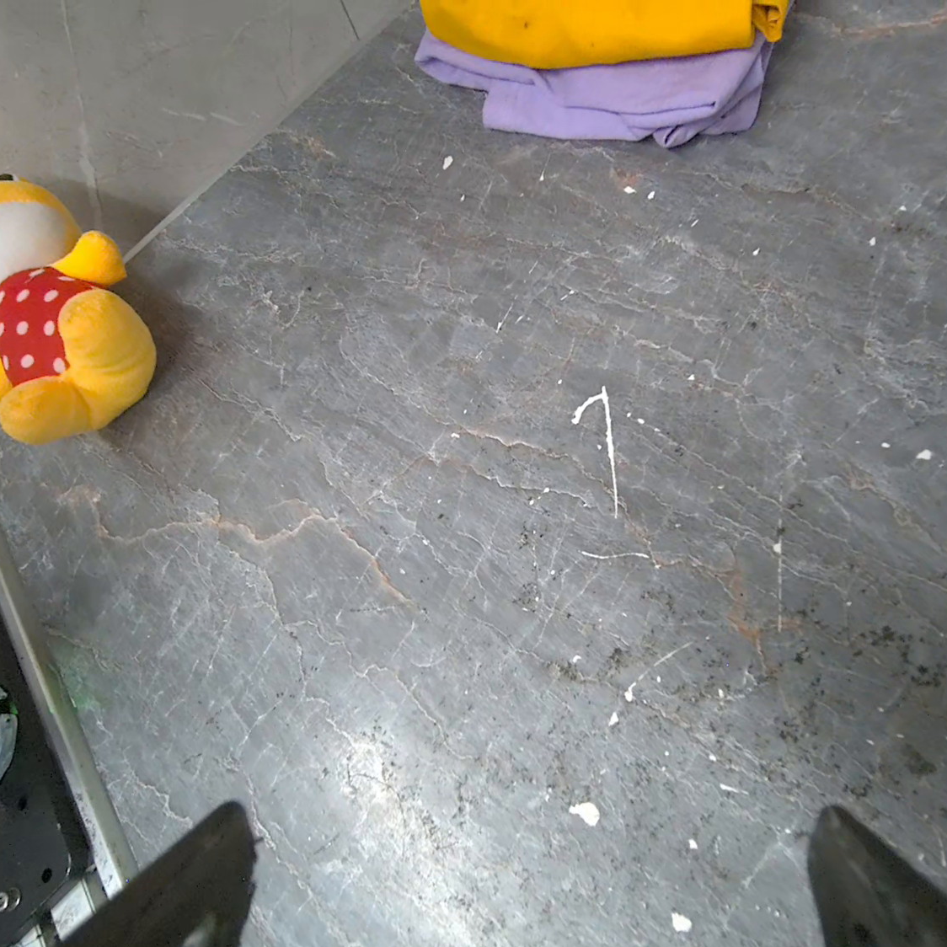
To be in line with the yellow plush toy at (32,306), the fingertips should slide 12 inches left.
To be level with the purple t-shirt at (618,95), the gripper must still advance 13 inches.
The along-axis distance from the fingertips to the yellow plush toy at (32,306) works out to 11 inches.
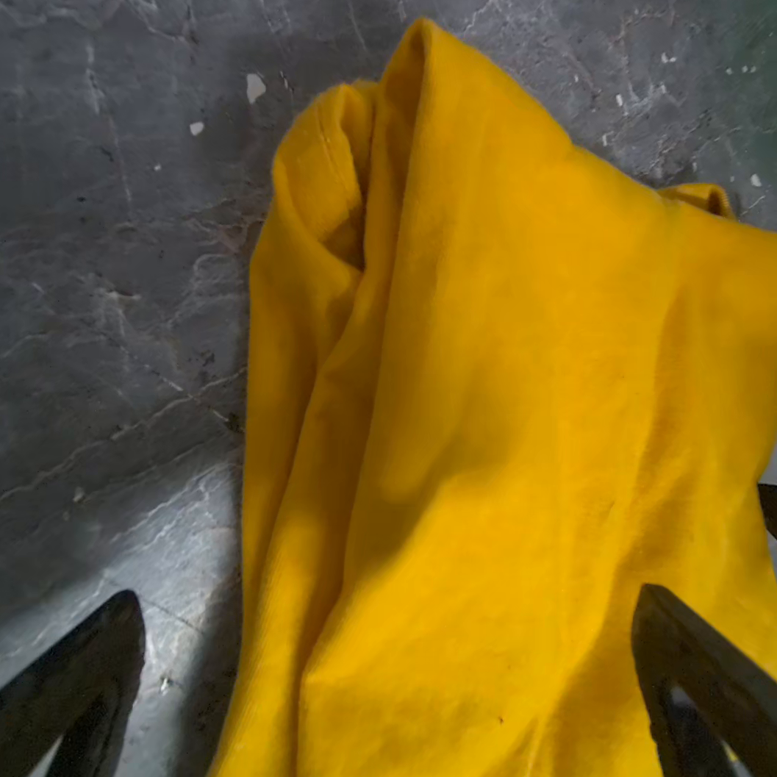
To be in line with the yellow shirt at (488,380), the fingertips should slide 1 inch right.
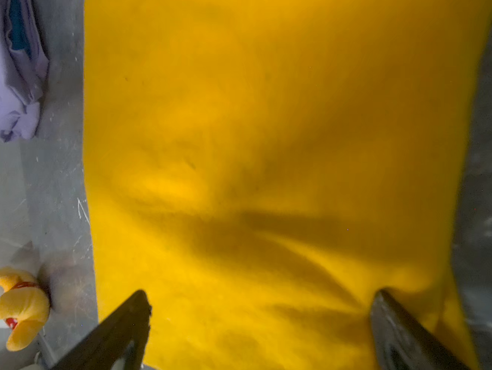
To be in line with the blue t-shirt at (19,23), the fingertips should slide 13 inches left.
